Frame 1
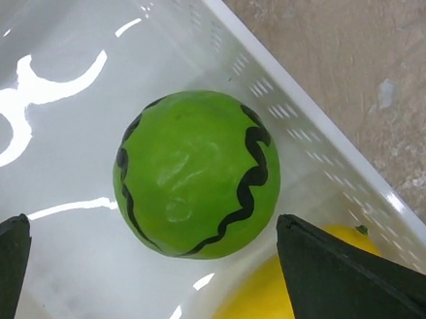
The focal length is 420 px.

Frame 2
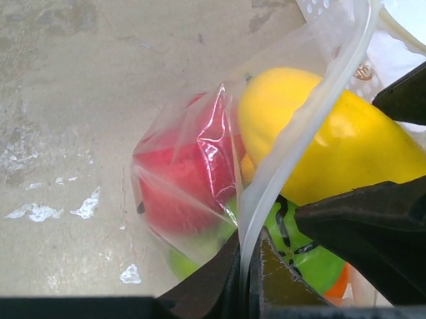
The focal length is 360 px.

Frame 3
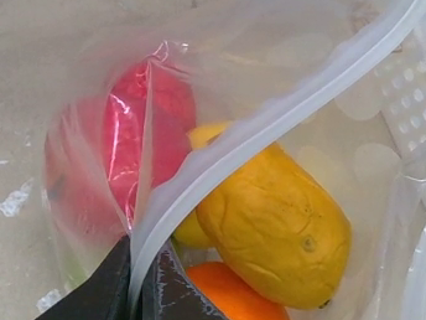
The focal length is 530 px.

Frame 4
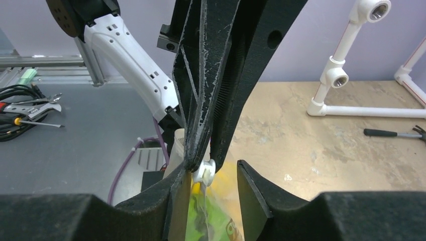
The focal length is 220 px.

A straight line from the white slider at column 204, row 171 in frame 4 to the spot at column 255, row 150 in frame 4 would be 16.3 in long.
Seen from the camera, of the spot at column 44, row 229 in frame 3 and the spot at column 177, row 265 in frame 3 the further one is the spot at column 44, row 229 in frame 3.
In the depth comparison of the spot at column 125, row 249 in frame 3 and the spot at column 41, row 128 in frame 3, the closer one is the spot at column 125, row 249 in frame 3.
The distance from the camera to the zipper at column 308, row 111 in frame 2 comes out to 5.5 in.
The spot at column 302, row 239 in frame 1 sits 5.2 in from the camera.
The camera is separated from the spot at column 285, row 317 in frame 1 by 8.0 in.
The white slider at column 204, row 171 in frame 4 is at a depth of 4.7 in.
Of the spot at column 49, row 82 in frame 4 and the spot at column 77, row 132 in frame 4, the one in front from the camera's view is the spot at column 77, row 132 in frame 4.
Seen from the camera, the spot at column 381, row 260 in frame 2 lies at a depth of 4.4 in.
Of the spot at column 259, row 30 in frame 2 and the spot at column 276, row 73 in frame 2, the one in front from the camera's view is the spot at column 276, row 73 in frame 2.
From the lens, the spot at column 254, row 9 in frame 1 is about 9.5 in away.
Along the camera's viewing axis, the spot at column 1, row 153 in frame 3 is 13.6 in out.
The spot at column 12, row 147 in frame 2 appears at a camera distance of 13.1 in.
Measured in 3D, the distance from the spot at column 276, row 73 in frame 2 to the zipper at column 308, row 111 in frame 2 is 1.7 in.
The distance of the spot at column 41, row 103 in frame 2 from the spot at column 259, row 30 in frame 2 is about 8.6 in.
